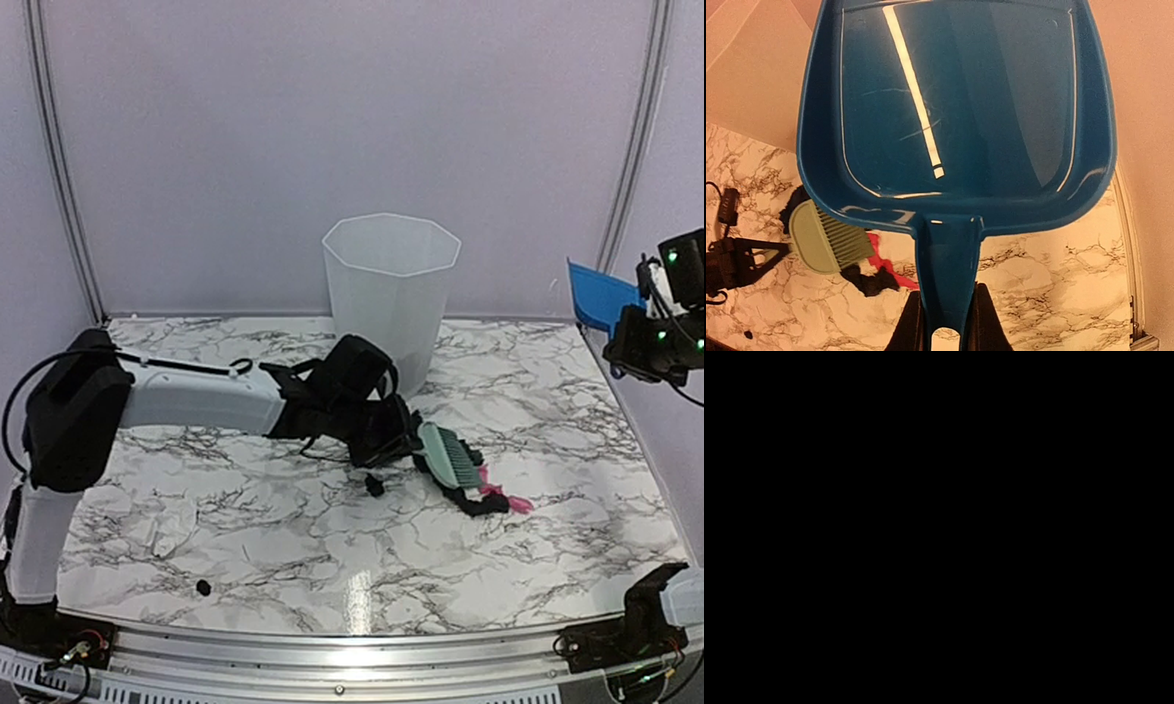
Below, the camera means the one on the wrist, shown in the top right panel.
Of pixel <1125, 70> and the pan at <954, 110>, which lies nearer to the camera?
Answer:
the pan at <954, 110>
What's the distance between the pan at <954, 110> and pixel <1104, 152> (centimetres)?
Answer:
6.0 cm
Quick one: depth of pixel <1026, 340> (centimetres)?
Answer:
29.2 cm
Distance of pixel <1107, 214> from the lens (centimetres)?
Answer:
31.3 cm
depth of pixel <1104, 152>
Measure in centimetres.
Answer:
7.5 cm
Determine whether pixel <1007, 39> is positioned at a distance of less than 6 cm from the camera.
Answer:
nope
